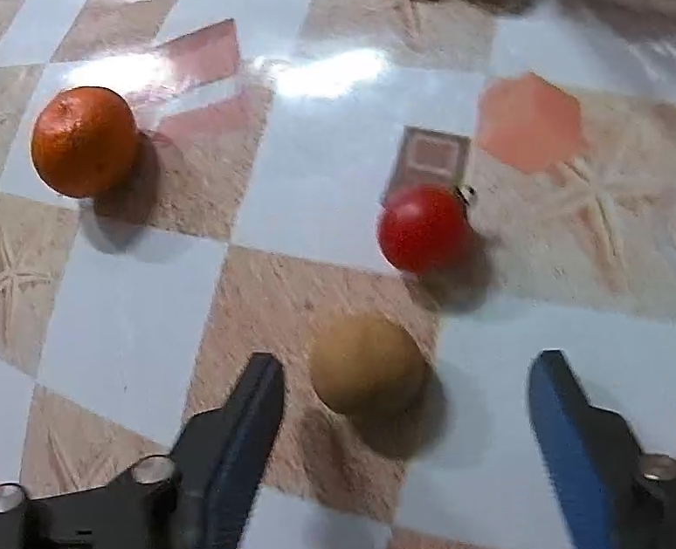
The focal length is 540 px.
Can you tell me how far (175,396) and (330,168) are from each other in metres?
0.081

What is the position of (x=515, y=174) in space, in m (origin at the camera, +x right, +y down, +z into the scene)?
(0.047, -0.026, 0.136)

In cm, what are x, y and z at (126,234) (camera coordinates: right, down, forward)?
(-7.1, -1.2, 17.0)

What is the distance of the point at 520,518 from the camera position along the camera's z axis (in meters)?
0.115

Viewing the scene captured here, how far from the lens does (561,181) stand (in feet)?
0.431

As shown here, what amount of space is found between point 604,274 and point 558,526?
64mm

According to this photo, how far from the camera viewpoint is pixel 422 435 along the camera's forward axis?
0.128 m

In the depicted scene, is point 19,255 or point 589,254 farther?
point 19,255

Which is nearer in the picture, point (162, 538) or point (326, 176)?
point (162, 538)

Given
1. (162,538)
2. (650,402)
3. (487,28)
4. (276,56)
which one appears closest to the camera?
(162,538)

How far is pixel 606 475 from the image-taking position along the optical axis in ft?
0.241

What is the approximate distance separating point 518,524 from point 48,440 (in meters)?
0.151

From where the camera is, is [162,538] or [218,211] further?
[218,211]

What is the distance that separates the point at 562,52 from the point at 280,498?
0.150 metres

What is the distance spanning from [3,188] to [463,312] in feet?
0.642

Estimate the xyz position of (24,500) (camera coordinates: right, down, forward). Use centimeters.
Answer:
(-5.1, 3.7, 7.1)

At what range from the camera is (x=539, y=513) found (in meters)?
0.114

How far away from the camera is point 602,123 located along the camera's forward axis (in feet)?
0.430

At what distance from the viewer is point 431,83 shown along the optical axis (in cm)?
15.0

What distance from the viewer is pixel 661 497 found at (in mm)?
65

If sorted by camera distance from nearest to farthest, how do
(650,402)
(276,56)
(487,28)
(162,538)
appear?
(162,538) < (650,402) < (487,28) < (276,56)

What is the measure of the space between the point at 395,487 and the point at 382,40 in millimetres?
131

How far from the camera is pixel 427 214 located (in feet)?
0.400
